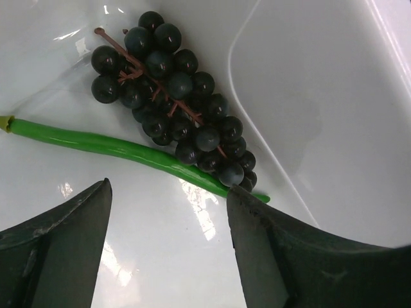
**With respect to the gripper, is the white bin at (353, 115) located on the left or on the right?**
Right.

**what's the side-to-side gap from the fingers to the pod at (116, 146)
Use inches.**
Left: 1.5 in.

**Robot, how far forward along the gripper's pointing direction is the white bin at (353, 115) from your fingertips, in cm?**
1.0 cm.

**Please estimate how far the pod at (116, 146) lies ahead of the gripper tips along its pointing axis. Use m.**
0.053 m.

